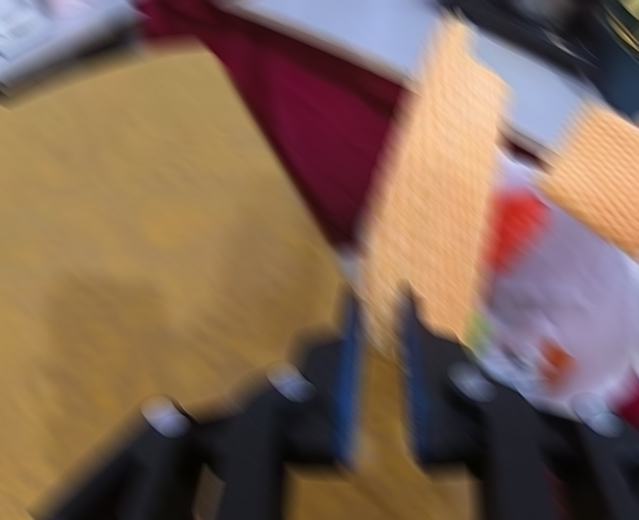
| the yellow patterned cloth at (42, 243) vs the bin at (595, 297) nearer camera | yellow patterned cloth |
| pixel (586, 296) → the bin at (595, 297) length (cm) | 1.3 |
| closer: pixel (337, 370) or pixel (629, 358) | pixel (337, 370) |
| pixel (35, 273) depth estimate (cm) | 28.1 |
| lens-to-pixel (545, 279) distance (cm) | 41.3 |
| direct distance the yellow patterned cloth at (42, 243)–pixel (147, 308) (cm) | 12.4 |
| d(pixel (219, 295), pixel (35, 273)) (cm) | 16.2 |
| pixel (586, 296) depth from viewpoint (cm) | 35.9 |
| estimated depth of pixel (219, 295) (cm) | 28.9 |
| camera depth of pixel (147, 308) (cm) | 27.8 |
